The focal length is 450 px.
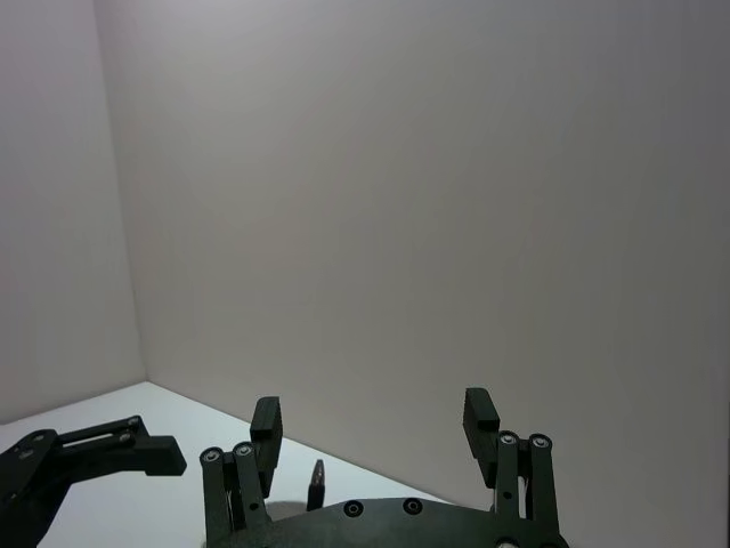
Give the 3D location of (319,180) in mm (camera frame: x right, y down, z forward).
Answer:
(-50, -110, 530)

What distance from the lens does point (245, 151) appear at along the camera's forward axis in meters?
0.608

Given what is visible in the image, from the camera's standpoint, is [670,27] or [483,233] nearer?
[670,27]

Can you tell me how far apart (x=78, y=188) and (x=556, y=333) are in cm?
84.4

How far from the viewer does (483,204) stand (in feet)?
1.319

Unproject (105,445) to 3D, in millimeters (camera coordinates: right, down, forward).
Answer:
(-115, 77, 200)

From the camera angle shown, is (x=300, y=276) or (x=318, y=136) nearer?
(x=318, y=136)

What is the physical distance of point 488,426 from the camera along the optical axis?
144 mm

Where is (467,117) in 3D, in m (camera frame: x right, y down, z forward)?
(0.093, -0.140, 0.398)

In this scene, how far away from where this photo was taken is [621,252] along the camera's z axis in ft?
1.102

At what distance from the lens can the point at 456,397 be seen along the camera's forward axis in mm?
455

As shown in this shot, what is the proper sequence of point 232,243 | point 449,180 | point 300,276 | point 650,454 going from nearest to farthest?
point 650,454 → point 449,180 → point 300,276 → point 232,243

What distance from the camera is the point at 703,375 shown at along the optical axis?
314 millimetres

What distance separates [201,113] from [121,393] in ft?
1.835

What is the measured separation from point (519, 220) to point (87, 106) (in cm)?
81.8

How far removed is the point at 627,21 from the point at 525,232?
0.539 ft

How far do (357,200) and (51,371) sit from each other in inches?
27.58

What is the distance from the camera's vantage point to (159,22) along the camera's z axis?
0.692m

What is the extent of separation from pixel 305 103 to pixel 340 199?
0.122 meters

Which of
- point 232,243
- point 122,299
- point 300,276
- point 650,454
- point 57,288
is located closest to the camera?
point 650,454

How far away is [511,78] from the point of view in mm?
368

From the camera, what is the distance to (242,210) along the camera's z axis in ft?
2.082
